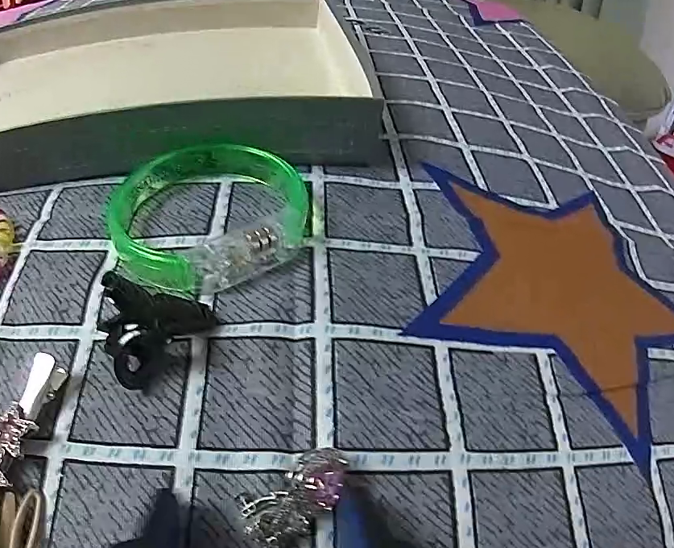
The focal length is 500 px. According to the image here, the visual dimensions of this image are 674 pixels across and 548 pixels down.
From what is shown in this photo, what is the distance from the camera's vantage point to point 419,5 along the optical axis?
470mm

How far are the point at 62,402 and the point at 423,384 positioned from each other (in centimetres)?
11.1

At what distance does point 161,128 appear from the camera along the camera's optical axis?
19.3cm

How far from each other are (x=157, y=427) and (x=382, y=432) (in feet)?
0.210

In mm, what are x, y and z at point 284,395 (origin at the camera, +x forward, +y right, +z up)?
(140, -15, -35)

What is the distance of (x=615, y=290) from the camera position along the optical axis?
195 mm

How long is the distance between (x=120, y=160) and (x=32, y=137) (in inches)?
1.64

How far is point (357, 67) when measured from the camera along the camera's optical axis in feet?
0.807

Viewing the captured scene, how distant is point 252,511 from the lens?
11.4cm

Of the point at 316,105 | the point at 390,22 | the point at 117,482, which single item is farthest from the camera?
the point at 390,22

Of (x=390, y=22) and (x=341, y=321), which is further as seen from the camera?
(x=390, y=22)

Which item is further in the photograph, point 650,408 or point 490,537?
point 650,408

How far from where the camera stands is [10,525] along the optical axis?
0.319 feet

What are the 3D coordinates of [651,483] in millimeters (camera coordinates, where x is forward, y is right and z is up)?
(134, 111, -62)

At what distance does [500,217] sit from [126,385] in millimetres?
167

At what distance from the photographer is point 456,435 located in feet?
0.450

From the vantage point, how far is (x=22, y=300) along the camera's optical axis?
0.152 meters

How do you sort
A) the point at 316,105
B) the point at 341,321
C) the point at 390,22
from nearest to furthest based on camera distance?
the point at 341,321 < the point at 316,105 < the point at 390,22

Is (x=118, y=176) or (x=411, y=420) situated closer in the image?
(x=411, y=420)

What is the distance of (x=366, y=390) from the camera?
0.144 meters

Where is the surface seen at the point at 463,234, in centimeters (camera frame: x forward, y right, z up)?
(20.0, 5.2, 1.7)

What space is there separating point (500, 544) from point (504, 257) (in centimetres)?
11.4

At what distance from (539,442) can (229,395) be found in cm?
9.7
